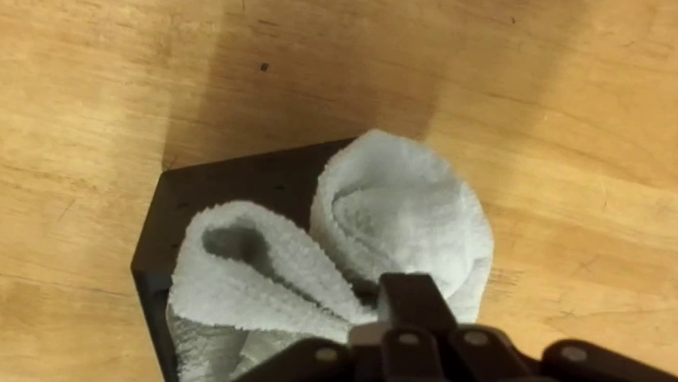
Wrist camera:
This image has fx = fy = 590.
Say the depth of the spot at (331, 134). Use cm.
It's roughly 36.8 cm from the lens.

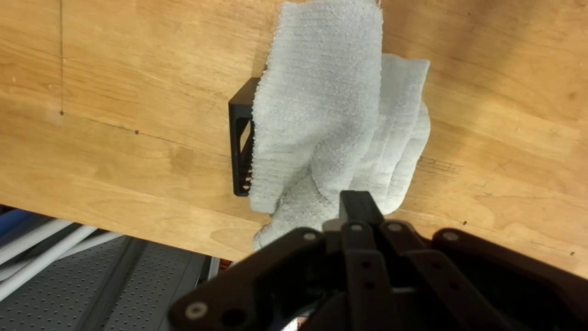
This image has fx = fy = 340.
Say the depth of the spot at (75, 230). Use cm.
It's roughly 91.2 cm from the lens.

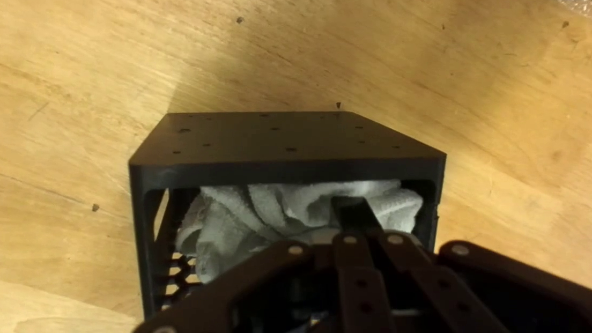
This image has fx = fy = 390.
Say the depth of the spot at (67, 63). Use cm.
It's roughly 25.3 cm from the lens.

